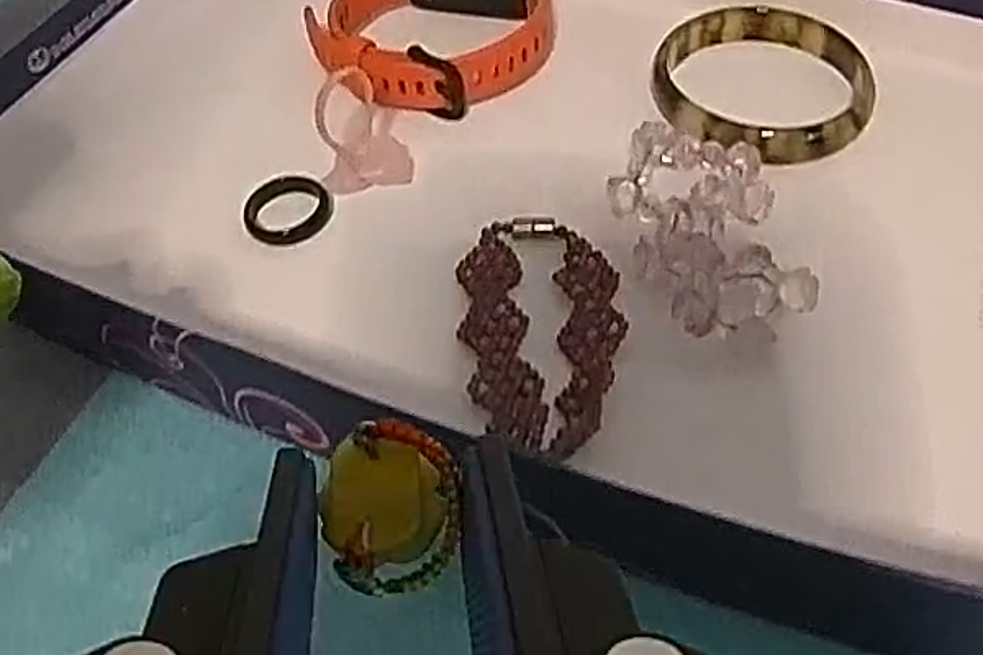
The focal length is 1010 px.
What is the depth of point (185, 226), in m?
0.258
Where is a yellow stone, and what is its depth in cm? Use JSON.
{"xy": [389, 508], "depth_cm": 11.9}
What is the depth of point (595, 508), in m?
0.159
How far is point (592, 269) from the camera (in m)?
0.223
